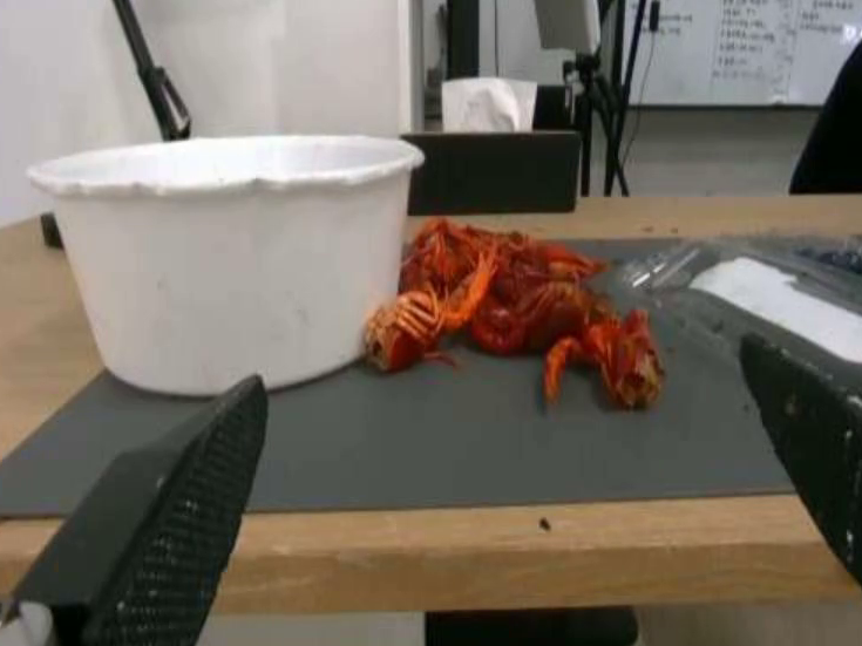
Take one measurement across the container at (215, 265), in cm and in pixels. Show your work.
Real span ≈ 17.9 cm
Endpoints: (75, 278), (401, 248)
Span in the image = √((401 - 75)² + (278 - 248)²) = 327 px
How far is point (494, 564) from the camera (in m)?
0.22
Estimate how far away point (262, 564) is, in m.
0.22
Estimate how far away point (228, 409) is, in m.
0.10
